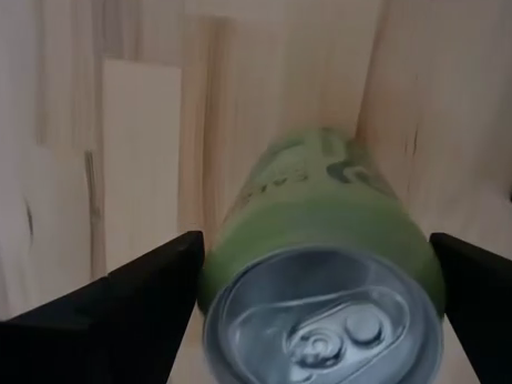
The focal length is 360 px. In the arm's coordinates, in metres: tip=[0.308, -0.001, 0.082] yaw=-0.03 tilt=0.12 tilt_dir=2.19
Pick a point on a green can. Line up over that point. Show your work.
Green can: at (318, 219)
Going straight down, the gripper lands at: (320, 250)
Error right in the picture ≈ -0.002 m
Error up in the picture ≈ 0.017 m
Picture right, in the arm's axes = (cos(yaw), sin(yaw)) = (cos(-0.03), sin(-0.03)) = (1.000, -0.030)
Picture up, in the arm's axes = (-sin(yaw), cos(yaw)) = (0.030, 1.000)
Move = error right × picture right + error up × picture up = -0.002 × (1.000, -0.030) + 0.017 × (0.030, 1.000) = (-0.001, 0.017) m
Target = tip + move = (0.308, -0.001) + (-0.001, 0.017) = (0.307, 0.016) m
Distance to move = √((-0.001)² + 0.017²) = 0.017 m
Lined up already (within 0.02 m)? 0.017 < 0.02, so yes
